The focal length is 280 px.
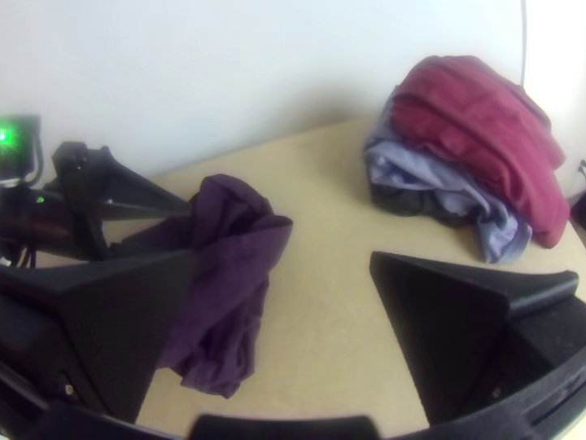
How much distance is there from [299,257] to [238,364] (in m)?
0.139

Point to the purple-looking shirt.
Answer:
[232,277]

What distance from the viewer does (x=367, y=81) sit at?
0.530 meters

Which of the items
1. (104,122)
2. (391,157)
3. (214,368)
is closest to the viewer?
(214,368)

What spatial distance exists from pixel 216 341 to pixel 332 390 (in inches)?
4.70

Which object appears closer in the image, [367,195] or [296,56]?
[367,195]

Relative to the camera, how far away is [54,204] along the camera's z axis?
15.7cm

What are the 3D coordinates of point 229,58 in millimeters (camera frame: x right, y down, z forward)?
(-127, -317, 477)

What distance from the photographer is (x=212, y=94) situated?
535 millimetres

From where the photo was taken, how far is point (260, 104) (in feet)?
1.846

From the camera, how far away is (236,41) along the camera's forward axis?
1.484 feet

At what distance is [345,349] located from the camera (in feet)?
0.784

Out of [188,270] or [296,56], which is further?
[296,56]

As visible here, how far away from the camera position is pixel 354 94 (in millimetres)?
552

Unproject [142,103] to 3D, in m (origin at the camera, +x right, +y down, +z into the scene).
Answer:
(-0.345, -0.257, 0.529)

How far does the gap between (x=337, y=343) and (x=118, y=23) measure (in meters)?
0.656

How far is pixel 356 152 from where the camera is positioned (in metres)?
0.409

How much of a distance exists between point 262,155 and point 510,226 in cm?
39.5
